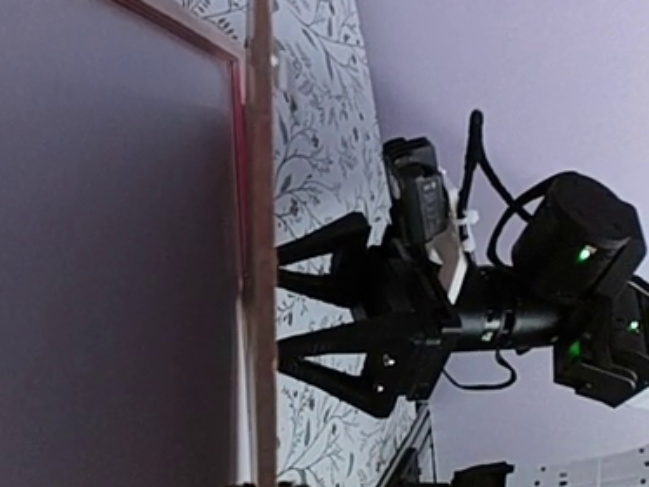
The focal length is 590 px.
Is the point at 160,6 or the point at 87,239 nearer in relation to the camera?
the point at 87,239

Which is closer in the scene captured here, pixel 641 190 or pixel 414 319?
pixel 414 319

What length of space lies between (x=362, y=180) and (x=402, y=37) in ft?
0.812

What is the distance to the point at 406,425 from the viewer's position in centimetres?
74.9

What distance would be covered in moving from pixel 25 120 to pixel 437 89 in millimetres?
634

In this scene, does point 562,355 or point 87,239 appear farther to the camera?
point 562,355

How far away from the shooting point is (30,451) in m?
0.219

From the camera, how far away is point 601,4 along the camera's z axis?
690mm

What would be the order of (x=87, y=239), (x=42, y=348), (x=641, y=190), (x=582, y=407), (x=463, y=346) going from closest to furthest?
(x=42, y=348), (x=87, y=239), (x=463, y=346), (x=641, y=190), (x=582, y=407)

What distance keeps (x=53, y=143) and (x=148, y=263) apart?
87 mm

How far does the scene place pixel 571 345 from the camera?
367 mm

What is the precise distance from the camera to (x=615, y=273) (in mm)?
326

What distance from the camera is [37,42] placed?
9.57 inches

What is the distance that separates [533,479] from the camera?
583mm

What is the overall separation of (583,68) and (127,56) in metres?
0.621

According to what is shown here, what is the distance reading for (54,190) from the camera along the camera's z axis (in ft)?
0.816

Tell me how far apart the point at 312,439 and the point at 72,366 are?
10.96 inches

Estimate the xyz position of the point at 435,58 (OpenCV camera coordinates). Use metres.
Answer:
(0.155, -0.250, 0.774)

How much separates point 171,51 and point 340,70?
1.085 feet

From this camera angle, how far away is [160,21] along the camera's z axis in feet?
1.091

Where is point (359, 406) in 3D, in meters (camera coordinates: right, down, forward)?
(0.020, 0.089, 0.319)

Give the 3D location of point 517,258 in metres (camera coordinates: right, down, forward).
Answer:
(0.119, 0.010, 0.352)

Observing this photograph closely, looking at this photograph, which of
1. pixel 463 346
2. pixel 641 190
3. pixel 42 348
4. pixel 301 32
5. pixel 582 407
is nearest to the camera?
pixel 42 348
